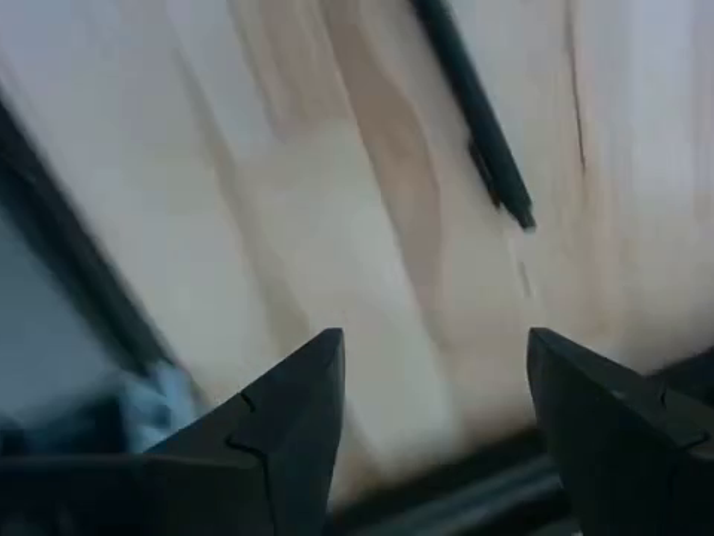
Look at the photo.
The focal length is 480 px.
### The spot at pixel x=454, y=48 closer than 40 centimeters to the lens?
Yep.

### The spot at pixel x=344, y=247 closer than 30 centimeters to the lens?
Yep.

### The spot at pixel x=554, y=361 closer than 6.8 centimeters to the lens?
Nope.

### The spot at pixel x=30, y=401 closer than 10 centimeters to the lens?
Nope.

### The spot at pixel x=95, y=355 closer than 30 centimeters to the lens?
Yep.

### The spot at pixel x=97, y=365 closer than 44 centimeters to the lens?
Yep.

